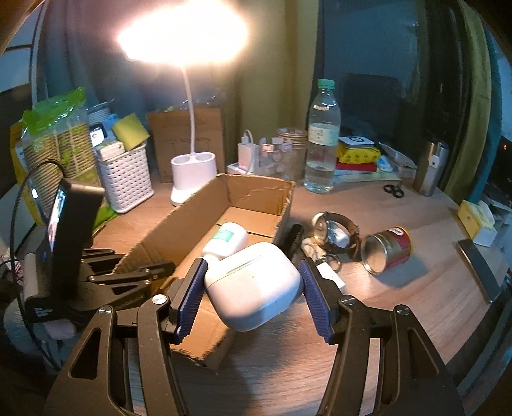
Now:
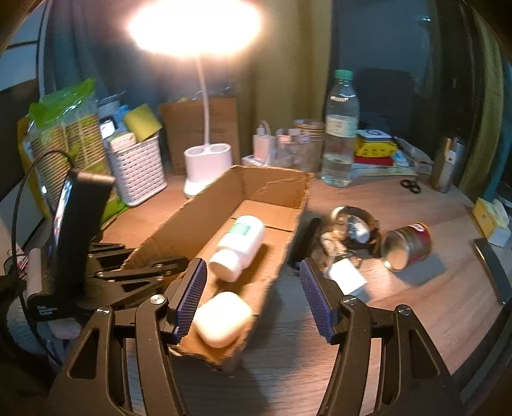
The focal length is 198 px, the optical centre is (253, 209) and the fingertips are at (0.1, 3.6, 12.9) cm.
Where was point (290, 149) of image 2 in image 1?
[273, 158]
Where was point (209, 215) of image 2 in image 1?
[195, 222]
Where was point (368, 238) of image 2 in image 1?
[347, 243]
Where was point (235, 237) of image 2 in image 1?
[219, 243]
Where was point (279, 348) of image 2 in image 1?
[261, 347]
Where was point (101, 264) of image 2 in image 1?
[92, 269]
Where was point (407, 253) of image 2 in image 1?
[386, 256]
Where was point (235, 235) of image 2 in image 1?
[218, 241]
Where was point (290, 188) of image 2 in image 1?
[272, 195]
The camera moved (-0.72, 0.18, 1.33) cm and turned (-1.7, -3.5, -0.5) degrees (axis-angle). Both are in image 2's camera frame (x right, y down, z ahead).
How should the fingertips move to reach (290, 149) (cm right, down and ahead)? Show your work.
Match in image 1: (273, 158)
Lens distortion: small
With the camera's turn undone = (273, 158) rotated by (1.7, 3.5, 0.5) degrees = (286, 151)
Disparity in x = 286 - 290 = -4 px, too small to triangulate
Depth by eye ~ 34.6 cm
Right of the camera ~ 6.9 cm
Down from the camera ~ -10.9 cm
From the fingertips = (right, down, depth) - fingertips = (6.9, -10.9, 34.6) - (0.1, 3.6, 12.9) = (6.8, -14.5, 21.7) cm
Between the fingers? no
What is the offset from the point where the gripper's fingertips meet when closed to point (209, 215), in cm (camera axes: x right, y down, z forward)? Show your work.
Match in image 1: (195, 222)
Lens distortion: small
With the camera's turn undone = (195, 222) rotated by (1.7, 3.5, 0.5) degrees = (208, 216)
Disparity in x = 208 - 209 = -1 px, too small to triangulate
Depth by eye ~ 26.6 cm
Right of the camera = (x - centre x) * depth / focal length = (209 - 253) * 26.6 / 198 = -5.9 cm
Down from the camera = (y - centre y) * depth / focal length = (215 - 209) * 26.6 / 198 = 0.8 cm
From the fingertips = (right, down, depth) - fingertips = (-5.9, 0.8, 26.6) - (0.1, 3.6, 12.9) = (-6.0, -2.8, 13.7) cm
Between the fingers? no
